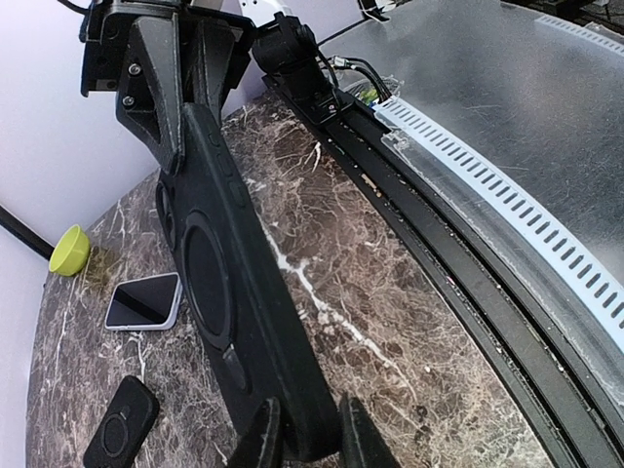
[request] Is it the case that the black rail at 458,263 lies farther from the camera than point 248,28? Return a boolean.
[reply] true
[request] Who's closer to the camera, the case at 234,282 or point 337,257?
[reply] the case at 234,282
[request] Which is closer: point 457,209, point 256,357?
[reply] point 256,357
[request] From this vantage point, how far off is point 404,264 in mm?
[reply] 288 mm
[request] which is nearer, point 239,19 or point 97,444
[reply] point 239,19
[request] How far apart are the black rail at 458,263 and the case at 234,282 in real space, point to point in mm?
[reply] 222 mm
